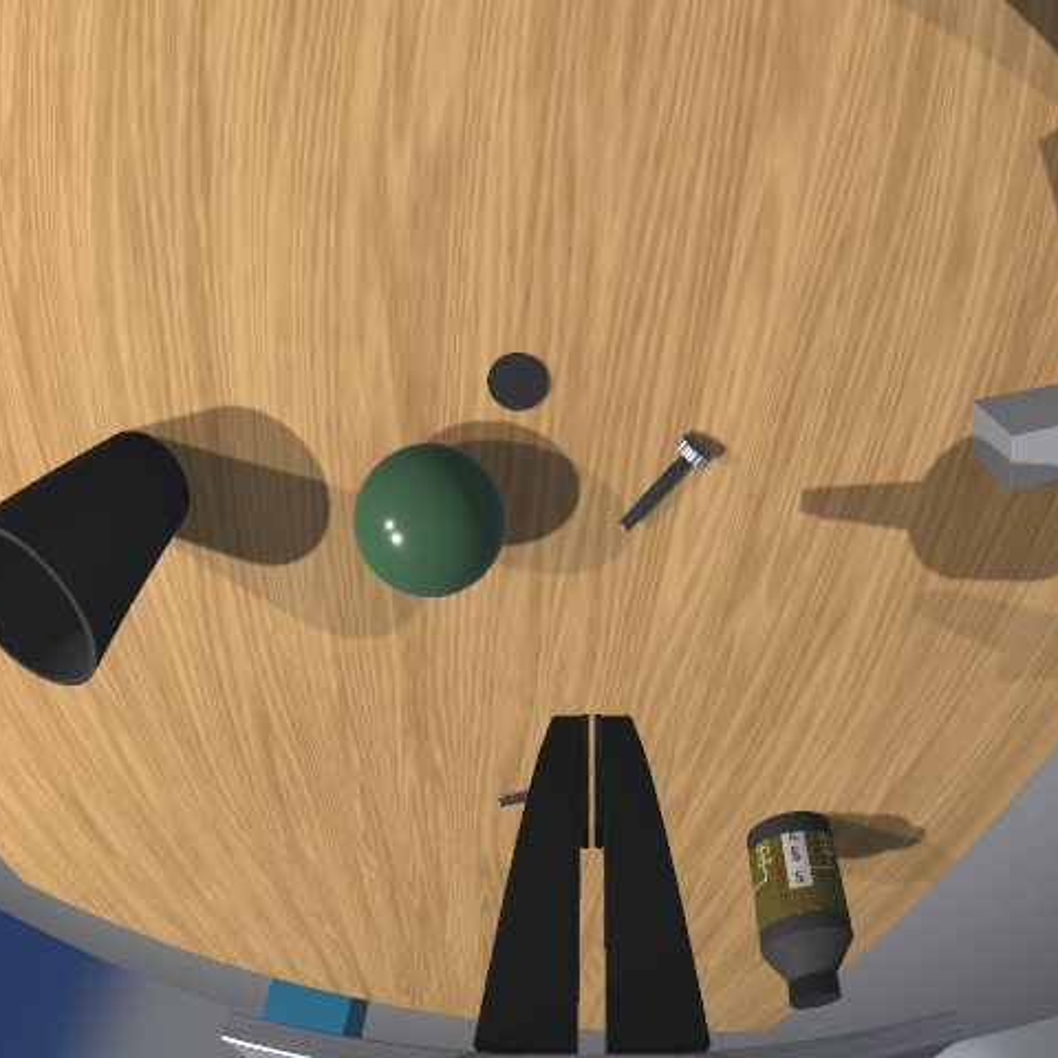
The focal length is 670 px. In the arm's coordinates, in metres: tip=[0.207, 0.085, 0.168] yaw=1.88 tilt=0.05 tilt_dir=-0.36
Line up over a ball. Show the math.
Ball: at (430, 521)
Going straight down, the gripper lands at: (600, 482)
Offset right in the picture ≈ -0.054 m
Offset up in the picture ≈ 0.014 m (measured in the arm's xy plane; from this camera angle, the point appears below the landing spot)
Picture right, in the arm's axes = (cos(yaw), sin(yaw)) = (cos(1.88), sin(1.88)) = (-0.304, 0.953)
Picture up, in the arm's axes = (-sin(yaw), cos(yaw)) = (-0.953, -0.304)
Move = offset right · picture right + offset up · picture up = -0.054 · (-0.304, 0.953) + 0.014 · (-0.953, -0.304) = (0.003, -0.056) m
Target = tip + move = (0.207, 0.085) + (0.003, -0.056) = (0.210, 0.029) m
Length of the move = √(0.003² + (-0.056)²) = 0.056 m
Lined up before moving (within 0.02 m)? 0.056 ≥ 0.02, so no
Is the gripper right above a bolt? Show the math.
Bolt: at (668, 479)
Going straight down, the gripper lands at: (600, 482)
Offset right in the picture ≈ 0.025 m
Offset up in the picture ≈ 0.007 m
Picture right, in the arm's axes = (cos(yaw), sin(yaw)) = (cos(1.88), sin(1.88)) = (-0.304, 0.953)
Picture up, in the arm's axes = (-sin(yaw), cos(yaw)) = (-0.953, -0.304)
Move = offset right · picture right + offset up · picture up = 0.025 · (-0.304, 0.953) + 0.007 · (-0.953, -0.304) = (-0.014, 0.022) m
Target = tip + move = (0.207, 0.085) + (-0.014, 0.022) = (0.193, 0.107) m
Length of the move = √((-0.014)² + 0.022²) = 0.026 m
Lined up (within 0.02 m)? 0.026 ≥ 0.02, so no
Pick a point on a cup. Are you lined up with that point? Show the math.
Cup: at (84, 547)
Going straight down, the gripper lands at: (600, 482)
Offset right in the picture ≈ -0.183 m
Offset up in the picture ≈ 0.019 m (measured in the arm's xy plane; from this camera angle, the point appears below the landing spot)
Picture right, in the arm's axes = (cos(yaw), sin(yaw)) = (cos(1.88), sin(1.88)) = (-0.304, 0.953)
Picture up, in the arm's axes = (-sin(yaw), cos(yaw)) = (-0.953, -0.304)
Move = offset right · picture right + offset up · picture up = -0.183 · (-0.304, 0.953) + 0.019 · (-0.953, -0.304) = (0.038, -0.180) m
Target = tip + move = (0.207, 0.085) + (0.038, -0.180) = (0.245, -0.095) m
Length of the move = √(0.038² + (-0.180)²) = 0.184 m
Lined up (within 0.02 m)? 0.184 ≥ 0.02, so no
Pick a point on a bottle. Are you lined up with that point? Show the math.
Bottle: at (801, 904)
Going straight down, the gripper lands at: (600, 482)
Offset right in the picture ≈ 0.117 m
Offset up in the picture ≈ -0.233 m
Picture right, in the arm's axes = (cos(yaw), sin(yaw)) = (cos(1.88), sin(1.88)) = (-0.304, 0.953)
Picture up, in the arm's axes = (-sin(yaw), cos(yaw)) = (-0.953, -0.304)
Move = offset right · picture right + offset up · picture up = 0.117 · (-0.304, 0.953) + (-0.233) · (-0.953, -0.304) = (0.186, 0.182) m
Target = tip + move = (0.207, 0.085) + (0.186, 0.182) = (0.393, 0.267) m
Length of the move = √(0.186² + 0.182²) = 0.260 m
Lined up (within 0.02 m)? 0.260 ≥ 0.02, so no
